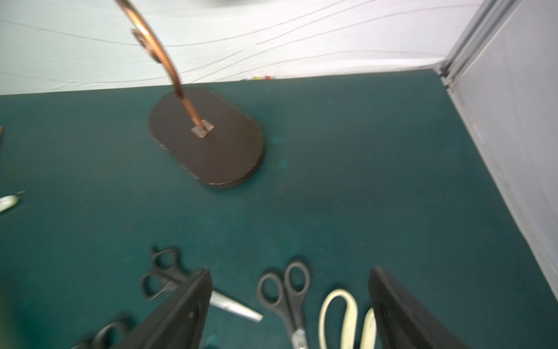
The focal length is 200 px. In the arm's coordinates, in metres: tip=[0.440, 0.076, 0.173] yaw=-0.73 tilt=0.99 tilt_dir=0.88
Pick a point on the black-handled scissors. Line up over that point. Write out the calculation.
Black-handled scissors: pixel (285, 307)
Going straight down, the gripper lands at: (287, 290)
Offset right in the picture ~ -0.001 m
Offset up in the picture ~ -0.016 m
Picture right, in the arm's axes = (cos(yaw), sin(yaw)) = (cos(-0.73), sin(-0.73)) = (0.745, -0.667)
Picture up, in the arm's axes = (-sin(yaw), cos(yaw)) = (0.667, 0.745)
Move = offset right * picture right + offset up * picture up = -0.001 * (0.745, -0.667) + (-0.016) * (0.667, 0.745) = (-0.011, -0.011) m
Target = tip + move = (0.440, 0.076) + (-0.011, -0.011) = (0.429, 0.065) m
Length of the move = sqrt((-0.011)**2 + (-0.011)**2) = 0.016 m
Lined up already (within 0.02 m)? 0.016 < 0.02, so yes
